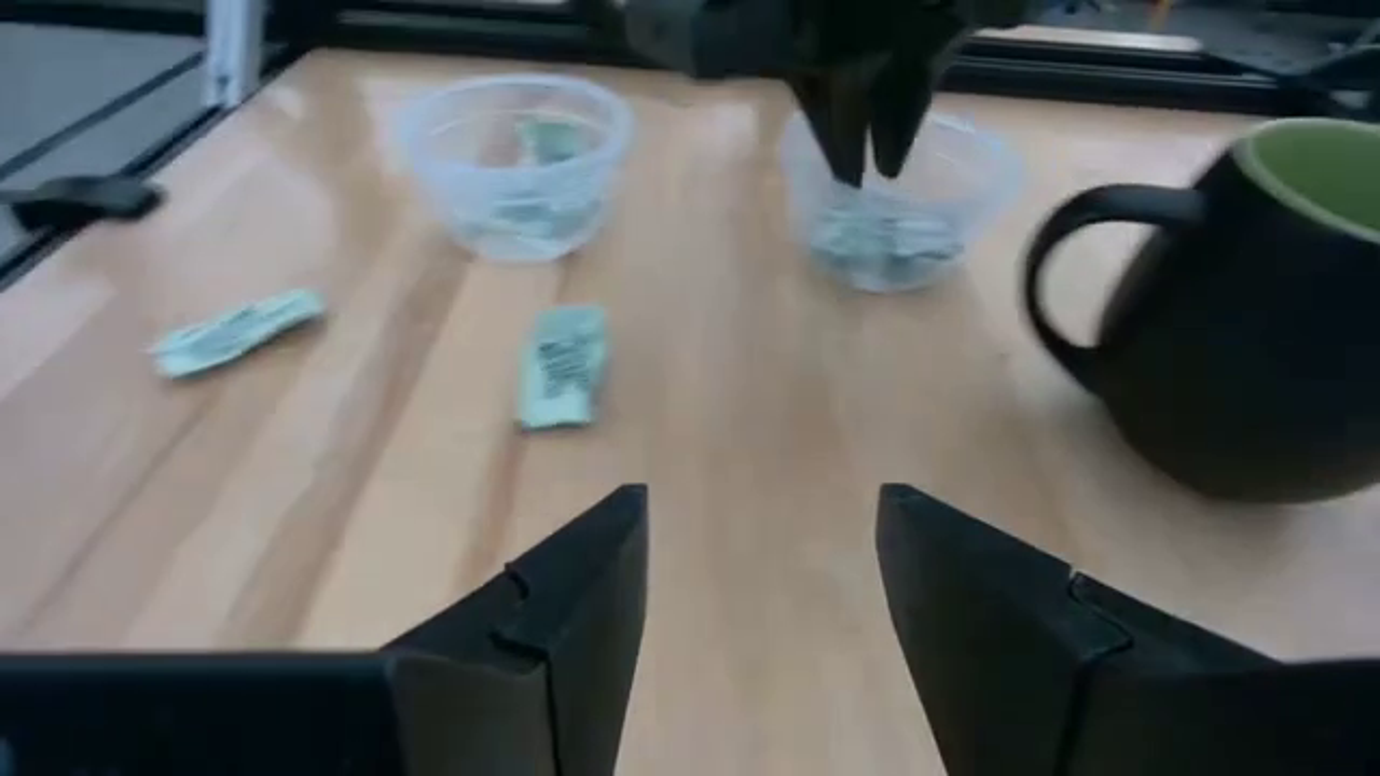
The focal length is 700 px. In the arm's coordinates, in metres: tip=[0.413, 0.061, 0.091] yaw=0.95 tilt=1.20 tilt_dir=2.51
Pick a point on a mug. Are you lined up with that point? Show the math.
Mug: at (1230, 367)
Spot straight below the gripper: (720, 757)
Offset right in the picture ≈ 0.148 m
Offset up in the picture ≈ 0.087 m
Picture right, in the arm's axes = (cos(yaw), sin(yaw)) = (cos(0.95), sin(0.95)) = (0.582, 0.813)
Picture up, in the arm's axes = (-sin(yaw), cos(yaw)) = (-0.813, 0.582)
Move = offset right × picture right + offset up × picture up = 0.148 × (0.582, 0.813) + 0.087 × (-0.813, 0.582) = (0.015, 0.171) m
New position = tip + move = (0.413, 0.061) + (0.015, 0.171) = (0.428, 0.232) m
Distance to move = √(0.015² + 0.171²) = 0.172 m
Lined up (within 0.02 m)? 0.172 ≥ 0.02, so no
